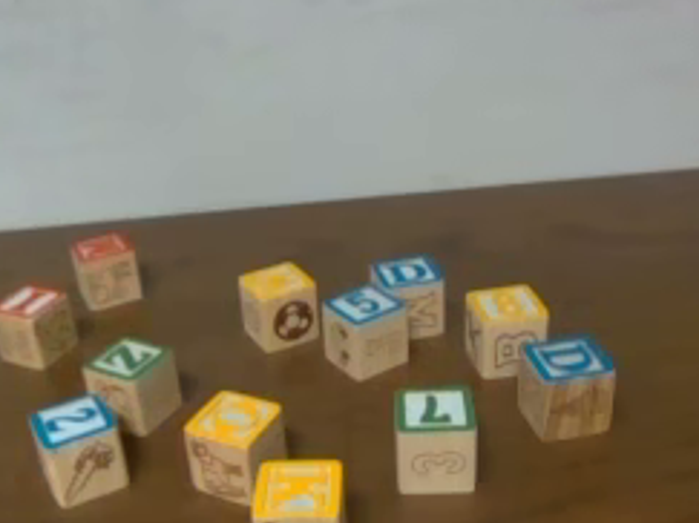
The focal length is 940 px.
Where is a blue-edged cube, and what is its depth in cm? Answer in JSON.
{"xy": [568, 369], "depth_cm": 37.6}
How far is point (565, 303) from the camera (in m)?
0.48
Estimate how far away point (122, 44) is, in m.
0.57
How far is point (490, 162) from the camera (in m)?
0.62
